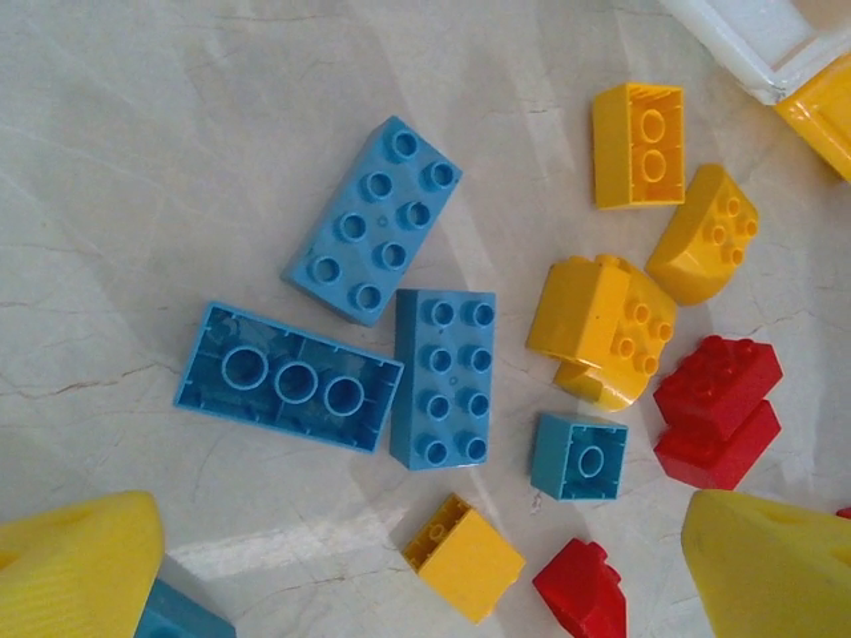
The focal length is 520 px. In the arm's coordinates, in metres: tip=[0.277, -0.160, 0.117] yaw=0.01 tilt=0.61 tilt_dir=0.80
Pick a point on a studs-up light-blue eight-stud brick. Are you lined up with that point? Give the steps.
Studs-up light-blue eight-stud brick: at (444, 379)
Spot straight below the gripper: (311, 426)
Offset right in the picture ≈ 0.048 m
Offset up in the picture ≈ 0.012 m
Picture right, in the arm's axes = (cos(yaw), sin(yaw)) = (cos(0.01), sin(0.01)) = (1.000, 0.010)
Picture up, in the arm's axes = (-sin(yaw), cos(yaw)) = (-0.010, 1.000)
Move = offset right × picture right + offset up × picture up = 0.048 × (1.000, 0.010) + 0.012 × (-0.010, 1.000) = (0.048, 0.012) m
Goal = tip + move = (0.277, -0.160) + (0.048, 0.012) = (0.325, -0.148) m
Length of the move = √(0.048² + 0.012²) = 0.049 m
Lined up (within 0.02 m)? 0.049 ≥ 0.02, so no
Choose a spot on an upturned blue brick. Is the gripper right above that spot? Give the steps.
Upturned blue brick: at (286, 379)
Spot straight below the gripper: (311, 426)
Offset right in the picture ≈ -0.007 m
Offset up in the picture ≈ 0.015 m
Picture right, in the arm's axes = (cos(yaw), sin(yaw)) = (cos(0.01), sin(0.01)) = (1.000, 0.010)
Picture up, in the arm's axes = (-sin(yaw), cos(yaw)) = (-0.010, 1.000)
Move = offset right × picture right + offset up × picture up = -0.007 × (1.000, 0.010) + 0.015 × (-0.010, 1.000) = (-0.007, 0.015) m
Goal = tip + move = (0.277, -0.160) + (-0.007, 0.015) = (0.270, -0.145) m
Length of the move = √((-0.007)² + 0.015²) = 0.017 m
Lined up (within 0.02 m)? 0.017 < 0.02, so yes
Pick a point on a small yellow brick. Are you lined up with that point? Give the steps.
Small yellow brick: at (464, 556)
Spot straight below the gripper: (311, 426)
Offset right in the picture ≈ 0.058 m
Offset up in the picture ≈ -0.058 m
Picture right, in the arm's axes = (cos(yaw), sin(yaw)) = (cos(0.01), sin(0.01)) = (1.000, 0.010)
Picture up, in the arm's axes = (-sin(yaw), cos(yaw)) = (-0.010, 1.000)
Move = offset right × picture right + offset up × picture up = 0.058 × (1.000, 0.010) + (-0.058) × (-0.010, 1.000) = (0.059, -0.057) m
Goal = tip + move = (0.277, -0.160) + (0.059, -0.057) = (0.336, -0.217) m
Length of the move = √(0.059² + (-0.057)²) = 0.082 m
Lined up (within 0.02 m)? 0.082 ≥ 0.02, so no
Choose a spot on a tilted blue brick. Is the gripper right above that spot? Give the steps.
Tilted blue brick: at (374, 218)
Spot straight below the gripper: (311, 426)
Offset right in the picture ≈ 0.022 m
Offset up in the picture ≈ 0.066 m
Picture right, in the arm's axes = (cos(yaw), sin(yaw)) = (cos(0.01), sin(0.01)) = (1.000, 0.010)
Picture up, in the arm's axes = (-sin(yaw), cos(yaw)) = (-0.010, 1.000)
Move = offset right × picture right + offset up × picture up = 0.022 × (1.000, 0.010) + 0.066 × (-0.010, 1.000) = (0.021, 0.066) m
Goal = tip + move = (0.277, -0.160) + (0.021, 0.066) = (0.298, -0.094) m
Length of the move = √(0.021² + 0.066²) = 0.069 m
Lined up (within 0.02 m)? 0.069 ≥ 0.02, so no
